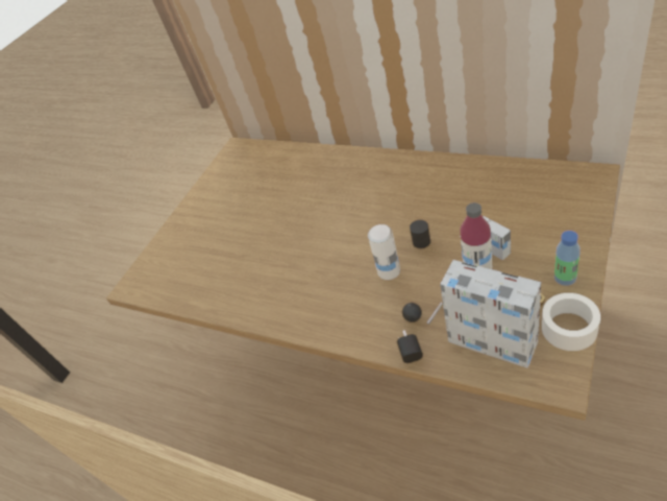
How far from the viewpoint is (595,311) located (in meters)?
1.066

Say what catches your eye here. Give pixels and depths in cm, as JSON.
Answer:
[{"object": "can", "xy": [384, 252], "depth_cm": 122.1}, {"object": "bottle", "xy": [475, 238], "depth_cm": 113.4}, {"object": "charger", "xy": [410, 348], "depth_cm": 111.8}, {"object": "box", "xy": [491, 312], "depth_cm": 99.9}]

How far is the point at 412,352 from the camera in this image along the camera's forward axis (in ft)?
3.645

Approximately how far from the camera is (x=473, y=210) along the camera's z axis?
1108 millimetres

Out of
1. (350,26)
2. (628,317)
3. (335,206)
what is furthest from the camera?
(628,317)

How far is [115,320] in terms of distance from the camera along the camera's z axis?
2291 millimetres

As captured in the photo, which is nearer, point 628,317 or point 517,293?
point 517,293

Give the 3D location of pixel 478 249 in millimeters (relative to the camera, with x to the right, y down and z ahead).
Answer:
(298, -1, 1156)

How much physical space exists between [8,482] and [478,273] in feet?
5.816

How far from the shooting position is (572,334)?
3.427 ft

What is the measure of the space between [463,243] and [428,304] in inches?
6.10

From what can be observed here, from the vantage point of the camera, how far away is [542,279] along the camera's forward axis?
3.938ft

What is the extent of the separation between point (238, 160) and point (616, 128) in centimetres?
105.4

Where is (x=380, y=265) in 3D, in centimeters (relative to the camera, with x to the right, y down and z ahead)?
(10.6, 3.4, 125.8)

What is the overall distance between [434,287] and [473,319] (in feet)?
0.704

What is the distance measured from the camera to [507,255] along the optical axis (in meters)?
1.259

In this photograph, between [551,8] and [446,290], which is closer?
[446,290]

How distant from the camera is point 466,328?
1077 mm
